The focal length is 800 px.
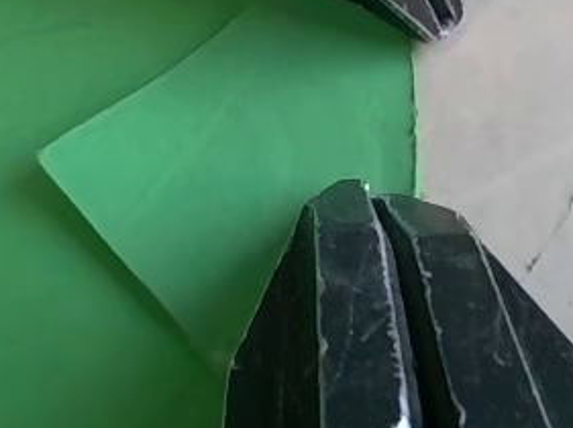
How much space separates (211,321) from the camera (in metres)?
0.098

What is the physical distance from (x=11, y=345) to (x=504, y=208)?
65mm

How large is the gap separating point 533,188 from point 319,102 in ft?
0.103

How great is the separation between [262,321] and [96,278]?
0.116ft

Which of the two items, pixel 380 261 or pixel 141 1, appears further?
pixel 141 1

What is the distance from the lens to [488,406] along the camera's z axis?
6.3cm

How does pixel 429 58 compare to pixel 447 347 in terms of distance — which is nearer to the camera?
pixel 447 347

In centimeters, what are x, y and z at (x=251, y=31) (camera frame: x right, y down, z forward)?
(-0.5, -2.7, 11.5)

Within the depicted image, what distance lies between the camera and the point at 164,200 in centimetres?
10.4

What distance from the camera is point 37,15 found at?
0.116 meters

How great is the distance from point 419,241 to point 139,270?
0.038 meters

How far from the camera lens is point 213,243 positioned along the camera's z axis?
102 millimetres

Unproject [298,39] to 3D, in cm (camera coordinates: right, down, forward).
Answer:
(0.2, -2.5, 11.5)

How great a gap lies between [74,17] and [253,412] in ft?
0.239

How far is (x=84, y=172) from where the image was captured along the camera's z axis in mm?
106

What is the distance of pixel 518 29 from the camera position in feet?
0.369

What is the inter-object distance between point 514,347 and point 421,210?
2.3 cm

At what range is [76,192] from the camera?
0.105 meters

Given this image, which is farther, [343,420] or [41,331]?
[41,331]

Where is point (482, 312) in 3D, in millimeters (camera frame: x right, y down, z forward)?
(17, 9, 71)

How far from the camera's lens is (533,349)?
0.069 m
